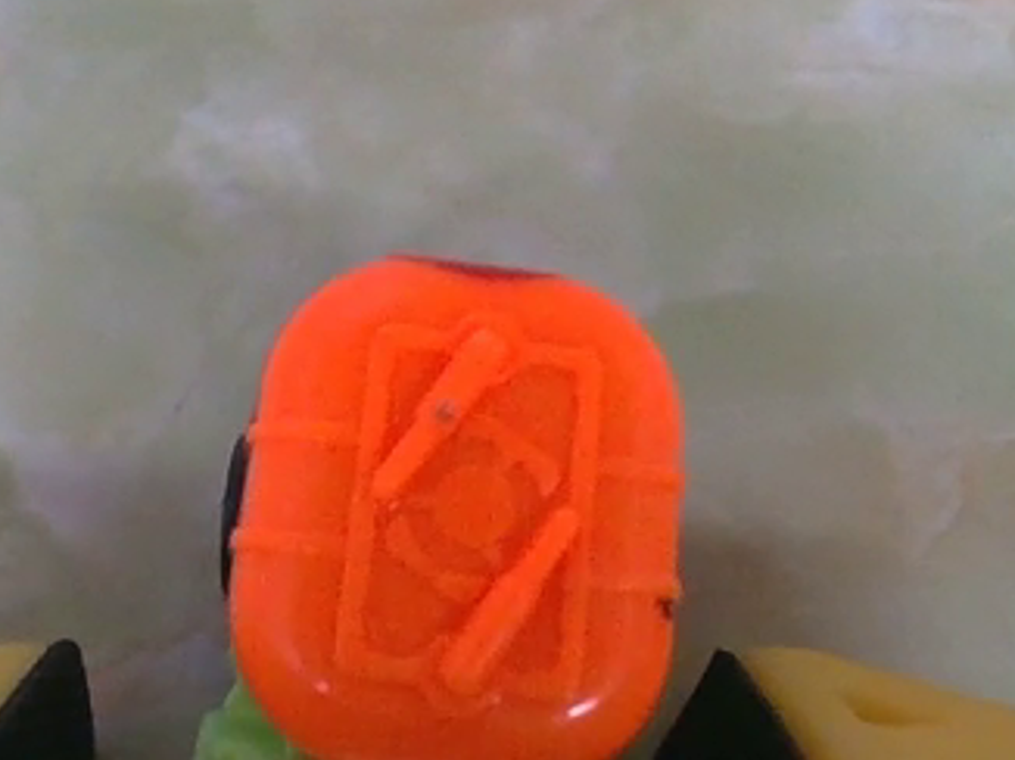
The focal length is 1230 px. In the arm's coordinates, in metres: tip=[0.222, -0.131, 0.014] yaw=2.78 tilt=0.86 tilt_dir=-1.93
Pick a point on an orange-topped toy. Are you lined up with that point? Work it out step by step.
Orange-topped toy: at (465, 437)
Spot straight below the gripper: (400, 630)
Offset right in the picture ≈ 0.003 m
Offset up in the picture ≈ 0.009 m
Picture right, in the arm's axes = (cos(yaw), sin(yaw)) = (cos(2.78), sin(2.78)) = (-0.935, 0.354)
Picture up, in the arm's axes = (-sin(yaw), cos(yaw)) = (-0.354, -0.935)
Move = offset right × picture right + offset up × picture up = 0.003 × (-0.935, 0.354) + 0.009 × (-0.354, -0.935) = (-0.006, -0.007) m
Target = tip + move = (0.222, -0.131) + (-0.006, -0.007) = (0.216, -0.138) m
Length of the move = √((-0.006)² + (-0.007)²) = 0.009 m
Lined up (within 0.02 m)? 0.009 < 0.02, so yes
